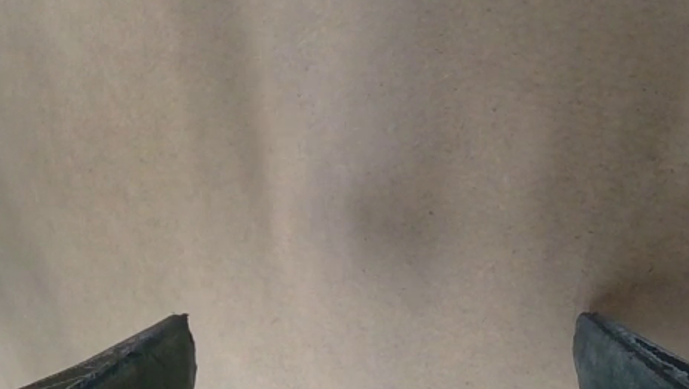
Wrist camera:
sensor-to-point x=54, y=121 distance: 0.21 meters
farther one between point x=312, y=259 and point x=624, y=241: point x=312, y=259
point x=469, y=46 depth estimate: 0.13 meters
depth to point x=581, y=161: 0.13 meters
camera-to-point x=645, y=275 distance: 0.13 meters
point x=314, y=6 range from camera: 0.15 meters
